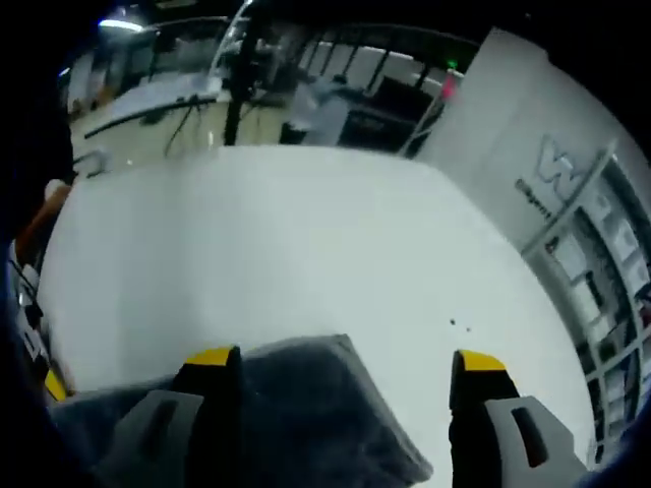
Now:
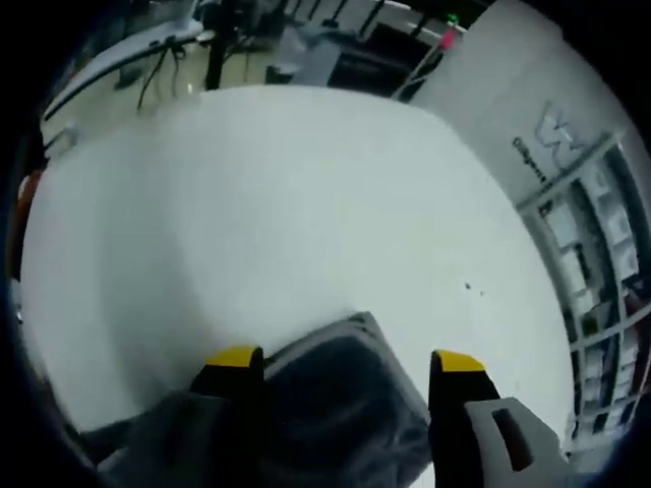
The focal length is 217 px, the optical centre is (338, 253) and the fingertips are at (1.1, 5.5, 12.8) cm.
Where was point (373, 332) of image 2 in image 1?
[347, 347]
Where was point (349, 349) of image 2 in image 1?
[322, 355]
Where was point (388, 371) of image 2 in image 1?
[356, 381]
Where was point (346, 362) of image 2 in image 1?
[319, 368]
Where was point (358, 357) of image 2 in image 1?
[330, 364]
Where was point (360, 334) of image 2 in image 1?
[334, 346]
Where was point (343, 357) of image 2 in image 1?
[317, 363]
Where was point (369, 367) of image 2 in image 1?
[339, 375]
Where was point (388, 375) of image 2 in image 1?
[356, 385]
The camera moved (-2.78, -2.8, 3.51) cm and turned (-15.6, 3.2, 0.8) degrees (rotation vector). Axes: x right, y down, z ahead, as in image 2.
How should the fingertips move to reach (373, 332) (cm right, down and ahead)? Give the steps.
In image 1: (347, 347)
Lens distortion: small
Without the rotation = (347, 347) rotated by (15.6, -3.2, -0.8) degrees = (335, 283)
Parallax in y = 283 - 332 = -49 px
Pixels from centre = 283 - 253 = 30 px
Depth = (focal length × move down - pixels from centre × move ahead) / parallax = (217 × (-2.8) - 30 × 3.51) / (-49) = (-607.6 - 105.3) / (-49) = -712.9 / (-49) = 14.5 cm
Right of the camera ≈ 2.5 cm
Down from the camera ≈ 5.7 cm
From the fingertips = (right, down, depth) - fingertips = (2.5, 5.7, 14.5) - (1.1, 5.5, 12.8) = (1.4, 0.2, 1.7) cm
Is that point where the fingertips would close? no
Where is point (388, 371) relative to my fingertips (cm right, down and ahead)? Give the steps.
In image 1: (356, 381)
Lens distortion: significant, but it mostly cancels in the depth
Without the rotation = (356, 381) rotated by (15.6, -3.2, -0.8) degrees = (344, 310)
Parallax in y = 310 - 371 = -61 px
Pixels from centre = 310 - 253 = 57 px
Depth = (focal length × move down - pixels from centre × move ahead) / parallax = (217 × (-2.8) - 57 × 3.51) / (-61) = (-607.6 - 200.07) / (-61) = -807.67 / (-61) = 13.2 cm
Right of the camera ≈ 3.5 cm
Down from the camera ≈ 8.2 cm
From the fingertips = (right, down, depth) - fingertips = (3.5, 8.2, 13.2) - (1.1, 5.5, 12.8) = (2.4, 2.7, 0.4) cm
Is that point where the fingertips would close? no
